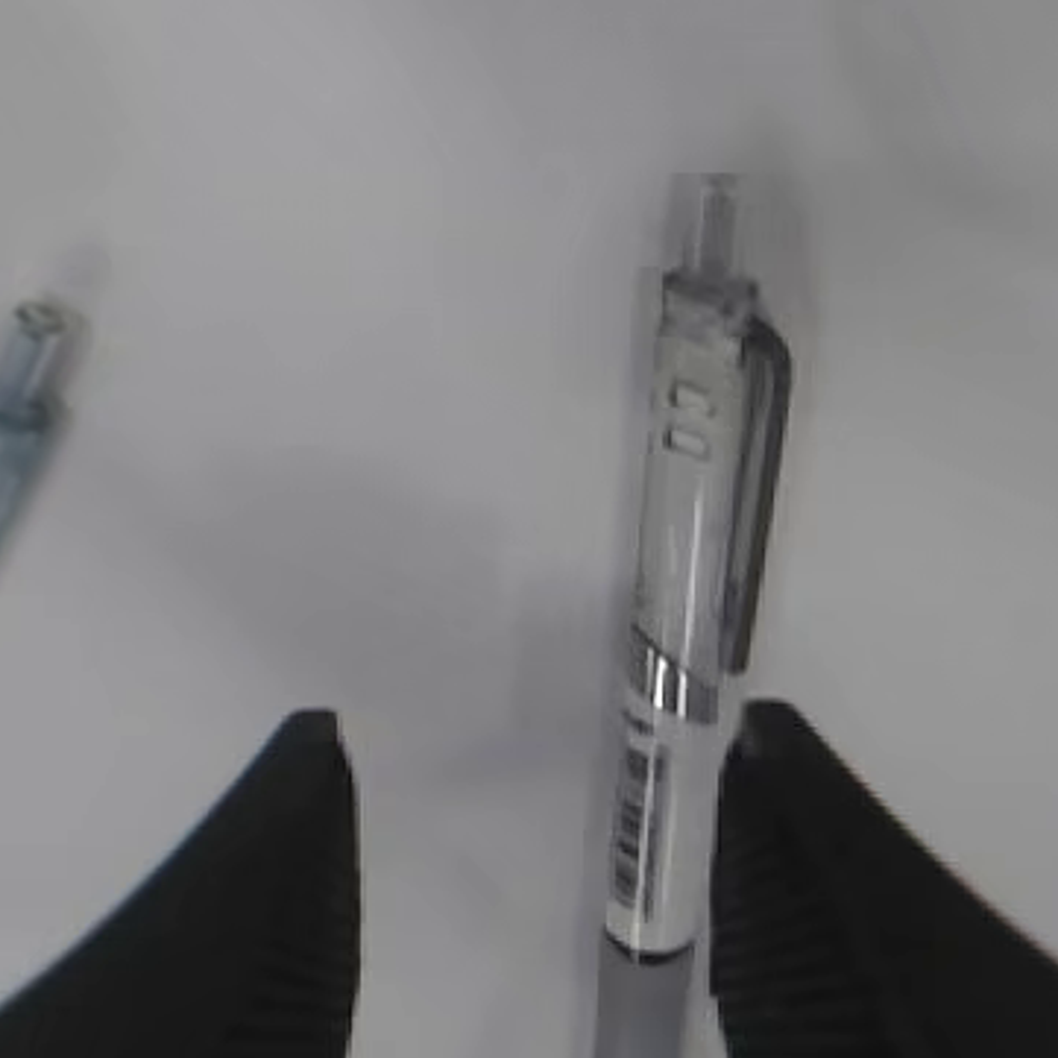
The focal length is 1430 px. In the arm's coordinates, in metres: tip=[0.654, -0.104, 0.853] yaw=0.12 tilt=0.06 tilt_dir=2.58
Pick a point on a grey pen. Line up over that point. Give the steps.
Grey pen: at (722, 361)
Where the gripper would land: (539, 482)
Offset right in the image ≈ 0.020 m
Offset up in the image ≈ 0.018 m
Image right, in the arm's axes = (cos(yaw), sin(yaw)) = (cos(0.12), sin(0.12)) = (0.993, 0.120)
Image up, in the arm's axes = (-sin(yaw), cos(yaw)) = (-0.120, 0.993)
Move = offset right · image right + offset up · image up = 0.020 · (0.993, 0.120) + 0.018 · (-0.120, 0.993) = (0.018, 0.020) m
Goal = tip + move = (0.654, -0.104) + (0.018, 0.020) = (0.672, -0.084) m
Distance to move = √(0.018² + 0.020²) = 0.027 m
Lined up to begin with (within 0.02 m)? 0.027 ≥ 0.02, so no
